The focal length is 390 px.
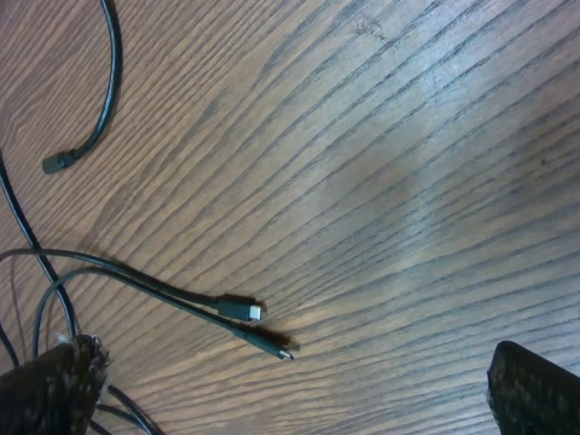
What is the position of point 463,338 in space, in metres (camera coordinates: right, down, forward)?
(0.084, 0.059, 0.187)

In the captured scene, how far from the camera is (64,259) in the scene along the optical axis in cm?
30.8

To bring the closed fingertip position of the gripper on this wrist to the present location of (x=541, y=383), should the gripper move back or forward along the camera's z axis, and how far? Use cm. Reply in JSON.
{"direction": "back", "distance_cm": 2.0}

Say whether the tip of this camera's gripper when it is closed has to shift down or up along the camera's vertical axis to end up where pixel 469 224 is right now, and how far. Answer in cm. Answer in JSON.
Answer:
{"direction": "up", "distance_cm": 3.1}

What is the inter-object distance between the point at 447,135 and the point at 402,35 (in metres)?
0.05

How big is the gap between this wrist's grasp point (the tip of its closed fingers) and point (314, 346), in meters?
0.14

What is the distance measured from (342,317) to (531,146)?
123 mm

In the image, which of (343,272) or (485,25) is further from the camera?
(343,272)

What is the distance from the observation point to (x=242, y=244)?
228 millimetres

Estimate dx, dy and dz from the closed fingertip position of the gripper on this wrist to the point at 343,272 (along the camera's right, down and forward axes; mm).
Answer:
(25, -6, 110)

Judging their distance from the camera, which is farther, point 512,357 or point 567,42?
point 567,42

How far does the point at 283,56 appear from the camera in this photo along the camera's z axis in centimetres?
18.6

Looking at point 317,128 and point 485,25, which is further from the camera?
point 317,128

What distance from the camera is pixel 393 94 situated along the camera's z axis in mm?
169

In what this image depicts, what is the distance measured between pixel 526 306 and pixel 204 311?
183 millimetres

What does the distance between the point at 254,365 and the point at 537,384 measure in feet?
0.65

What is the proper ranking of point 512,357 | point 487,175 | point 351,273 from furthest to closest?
1. point 351,273
2. point 487,175
3. point 512,357

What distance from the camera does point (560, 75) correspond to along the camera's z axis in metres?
0.14

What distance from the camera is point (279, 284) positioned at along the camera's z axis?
8.84 inches

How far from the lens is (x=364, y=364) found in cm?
21.5

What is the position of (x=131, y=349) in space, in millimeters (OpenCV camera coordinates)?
(-122, 101, 304)

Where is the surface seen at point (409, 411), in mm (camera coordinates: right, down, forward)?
(65, 106, 212)

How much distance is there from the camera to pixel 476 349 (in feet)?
0.61

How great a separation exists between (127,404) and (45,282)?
12.2 cm

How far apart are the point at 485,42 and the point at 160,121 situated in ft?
0.56

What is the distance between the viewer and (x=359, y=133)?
0.593ft

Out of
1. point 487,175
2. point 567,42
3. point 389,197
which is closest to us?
point 567,42
